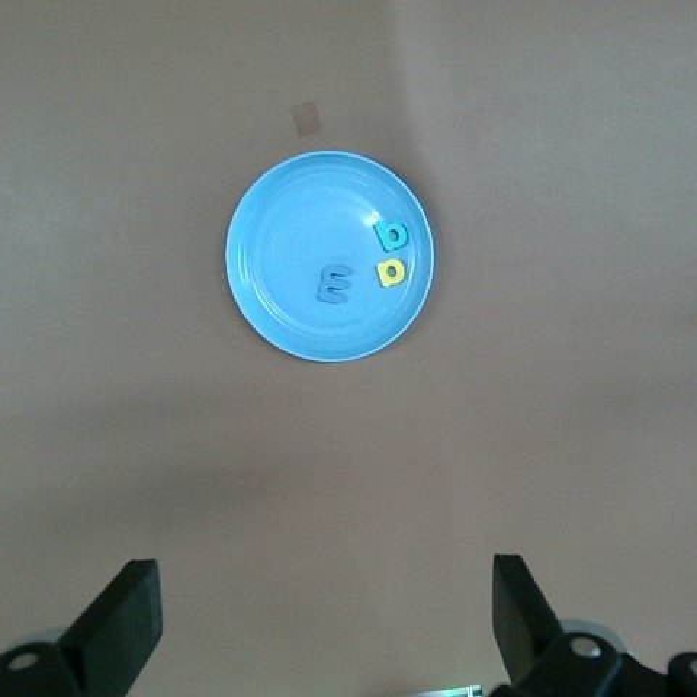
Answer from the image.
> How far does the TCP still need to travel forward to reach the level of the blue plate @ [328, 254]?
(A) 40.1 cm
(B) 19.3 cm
(A) 40.1 cm
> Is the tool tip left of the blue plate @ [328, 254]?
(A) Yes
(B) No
(B) No
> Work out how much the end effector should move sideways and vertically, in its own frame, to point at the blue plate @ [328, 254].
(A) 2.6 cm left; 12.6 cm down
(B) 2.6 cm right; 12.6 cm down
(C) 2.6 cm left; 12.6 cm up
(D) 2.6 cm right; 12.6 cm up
(C) 2.6 cm left; 12.6 cm up
